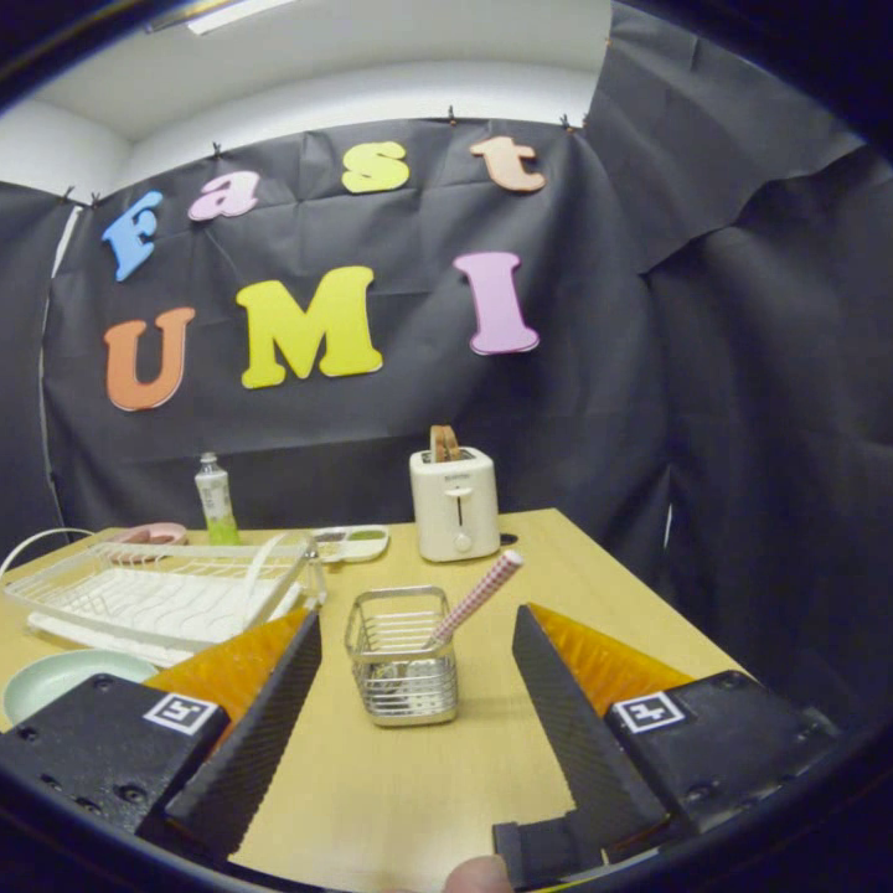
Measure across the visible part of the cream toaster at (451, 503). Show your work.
Actual size ≈ 12.3 cm
Edge pixels: (414, 508), (496, 499)
Size in the image = √((496 − 414)² + (508 − 499)²) = 82 px
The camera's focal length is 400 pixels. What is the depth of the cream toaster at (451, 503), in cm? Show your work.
Distance = focal length × actual size / size in the image = 400 × 12.3 / 82 = 60.0 cm
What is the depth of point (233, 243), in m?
0.880
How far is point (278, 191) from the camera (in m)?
0.860
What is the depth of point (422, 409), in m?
0.912
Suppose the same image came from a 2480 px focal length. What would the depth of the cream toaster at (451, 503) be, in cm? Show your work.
Distance = focal length × actual size / size in the image = 2480 × 12.3 / 82 = 372.0 cm
